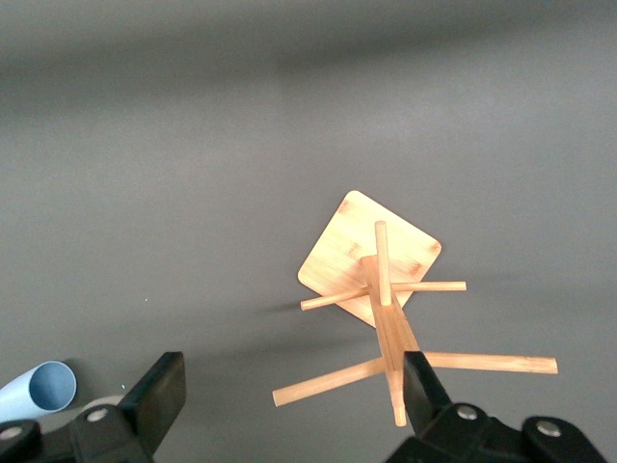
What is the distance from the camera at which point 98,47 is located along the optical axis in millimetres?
554

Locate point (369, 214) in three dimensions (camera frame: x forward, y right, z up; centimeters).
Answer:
(54.5, 8.5, 2.7)

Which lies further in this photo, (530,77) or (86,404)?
(86,404)

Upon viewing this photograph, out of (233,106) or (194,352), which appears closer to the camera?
(233,106)

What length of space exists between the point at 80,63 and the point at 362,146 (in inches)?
17.44

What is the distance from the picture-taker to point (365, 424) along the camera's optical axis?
0.604 metres

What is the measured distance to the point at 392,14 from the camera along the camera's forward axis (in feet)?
1.699

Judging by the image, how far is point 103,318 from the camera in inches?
24.13

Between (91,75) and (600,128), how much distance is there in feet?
2.446

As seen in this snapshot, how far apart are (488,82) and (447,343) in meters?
0.389

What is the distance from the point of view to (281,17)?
529 mm

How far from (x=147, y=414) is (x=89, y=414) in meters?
0.020

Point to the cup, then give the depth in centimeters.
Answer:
(39,391), 60.4 centimeters

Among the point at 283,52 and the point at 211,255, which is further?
the point at 211,255

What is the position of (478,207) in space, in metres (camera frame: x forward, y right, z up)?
(0.544, 0.245, 0.037)

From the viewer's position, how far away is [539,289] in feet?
1.817

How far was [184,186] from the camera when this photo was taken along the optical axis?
572mm

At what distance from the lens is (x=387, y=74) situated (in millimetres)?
529
